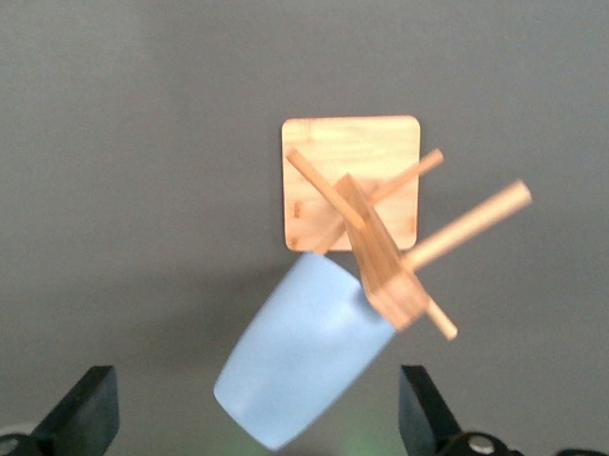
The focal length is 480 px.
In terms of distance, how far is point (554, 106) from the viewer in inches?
22.14

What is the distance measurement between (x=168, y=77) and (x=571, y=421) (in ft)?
2.275

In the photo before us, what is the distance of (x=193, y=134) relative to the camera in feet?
1.853

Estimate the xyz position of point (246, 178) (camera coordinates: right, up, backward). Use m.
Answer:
(-0.071, 0.061, -0.580)

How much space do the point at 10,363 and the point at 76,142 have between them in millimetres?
329

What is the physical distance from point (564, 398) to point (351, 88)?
19.75 inches

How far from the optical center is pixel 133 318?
62.9 cm

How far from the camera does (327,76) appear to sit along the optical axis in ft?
1.803

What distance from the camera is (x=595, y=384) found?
0.661 m

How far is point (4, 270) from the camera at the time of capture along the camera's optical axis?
60.9 cm

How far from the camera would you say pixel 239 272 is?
61.3 centimetres

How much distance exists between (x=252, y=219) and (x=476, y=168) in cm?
27.6

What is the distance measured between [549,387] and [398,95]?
43.9 cm

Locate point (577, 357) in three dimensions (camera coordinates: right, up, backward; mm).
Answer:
(357, -169, -650)

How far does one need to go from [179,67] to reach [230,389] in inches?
15.53

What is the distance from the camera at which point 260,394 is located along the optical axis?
0.279 metres

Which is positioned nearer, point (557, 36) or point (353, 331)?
point (353, 331)

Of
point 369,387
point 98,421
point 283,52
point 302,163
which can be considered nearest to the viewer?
point 98,421

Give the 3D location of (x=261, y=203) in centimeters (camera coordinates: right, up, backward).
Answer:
(-5.3, 3.1, -58.9)

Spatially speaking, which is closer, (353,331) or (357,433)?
(353,331)

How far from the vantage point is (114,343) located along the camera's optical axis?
638 millimetres

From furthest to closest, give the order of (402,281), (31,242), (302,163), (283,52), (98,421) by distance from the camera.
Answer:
(31,242), (283,52), (302,163), (402,281), (98,421)

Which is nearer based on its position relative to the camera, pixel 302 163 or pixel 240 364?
pixel 240 364
